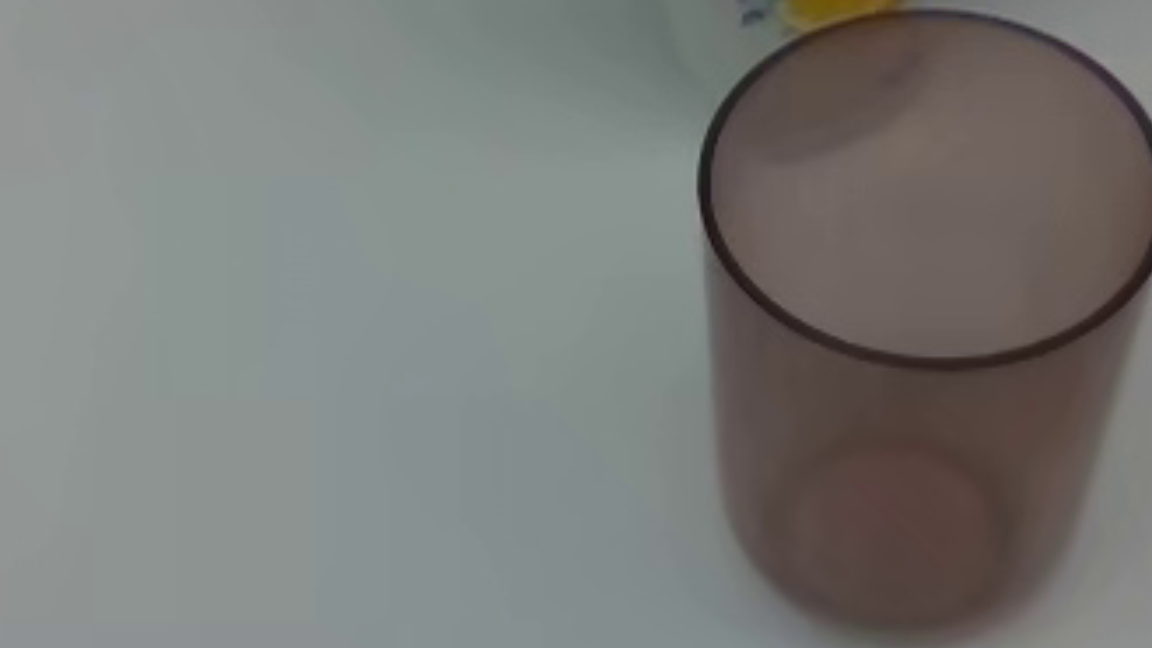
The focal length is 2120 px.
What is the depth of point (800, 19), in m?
0.42
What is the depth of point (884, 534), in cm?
35.0
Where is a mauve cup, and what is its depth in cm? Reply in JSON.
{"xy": [940, 204], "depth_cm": 36.2}
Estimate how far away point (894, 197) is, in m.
0.36
